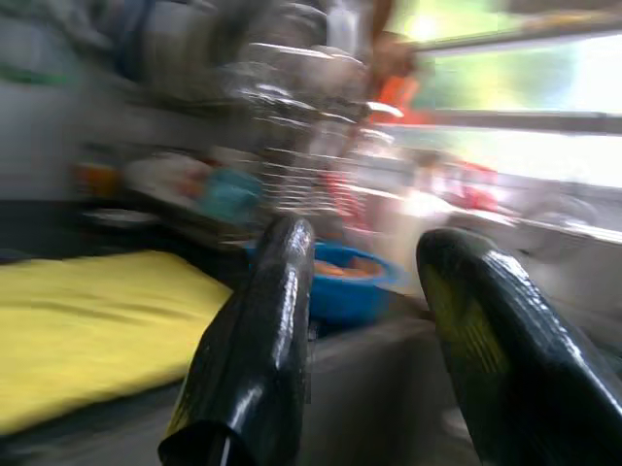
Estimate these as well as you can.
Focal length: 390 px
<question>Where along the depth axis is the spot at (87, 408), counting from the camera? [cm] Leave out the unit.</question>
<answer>25.6</answer>
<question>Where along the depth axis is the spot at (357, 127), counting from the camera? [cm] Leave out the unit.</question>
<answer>65.8</answer>
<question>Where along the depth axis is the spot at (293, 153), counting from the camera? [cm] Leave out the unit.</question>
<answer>62.0</answer>
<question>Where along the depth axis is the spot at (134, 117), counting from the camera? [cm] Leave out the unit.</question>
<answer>96.4</answer>
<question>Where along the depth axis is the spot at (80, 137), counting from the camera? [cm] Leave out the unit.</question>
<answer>89.1</answer>
